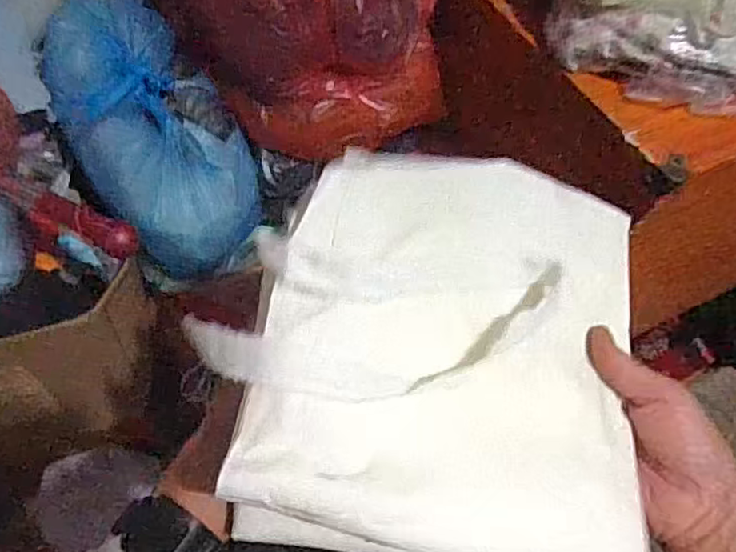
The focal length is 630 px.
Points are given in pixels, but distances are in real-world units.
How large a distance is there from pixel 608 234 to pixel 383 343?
17.2 cm

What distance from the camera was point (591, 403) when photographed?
37.4 centimetres

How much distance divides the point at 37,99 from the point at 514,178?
0.503m

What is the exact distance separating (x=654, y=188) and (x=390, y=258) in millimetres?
329

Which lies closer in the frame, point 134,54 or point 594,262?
point 594,262

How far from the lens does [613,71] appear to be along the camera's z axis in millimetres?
587

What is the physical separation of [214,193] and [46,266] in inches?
8.64

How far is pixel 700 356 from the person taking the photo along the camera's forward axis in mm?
1146

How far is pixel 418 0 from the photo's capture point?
2.134 feet

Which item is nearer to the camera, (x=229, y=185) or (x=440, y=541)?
(x=440, y=541)

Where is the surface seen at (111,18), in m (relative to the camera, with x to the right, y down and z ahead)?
(-0.266, -0.267, 0.632)

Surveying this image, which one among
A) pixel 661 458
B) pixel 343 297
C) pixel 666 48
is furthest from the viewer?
pixel 666 48

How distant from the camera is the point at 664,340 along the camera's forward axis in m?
1.167

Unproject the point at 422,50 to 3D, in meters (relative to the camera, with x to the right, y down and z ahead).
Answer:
(0.058, -0.248, 0.698)

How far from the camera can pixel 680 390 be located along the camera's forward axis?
0.372m

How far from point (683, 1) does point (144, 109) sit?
50.7 cm

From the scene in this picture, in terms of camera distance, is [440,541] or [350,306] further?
[350,306]

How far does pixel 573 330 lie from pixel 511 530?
128 millimetres

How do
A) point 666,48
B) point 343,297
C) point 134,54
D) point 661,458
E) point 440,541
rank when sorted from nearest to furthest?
1. point 440,541
2. point 343,297
3. point 661,458
4. point 666,48
5. point 134,54

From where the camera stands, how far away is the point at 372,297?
0.342 meters

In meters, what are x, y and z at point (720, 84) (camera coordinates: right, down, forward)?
(0.301, -0.165, 0.567)

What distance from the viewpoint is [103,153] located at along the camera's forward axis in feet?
2.113

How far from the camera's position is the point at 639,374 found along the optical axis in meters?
0.381
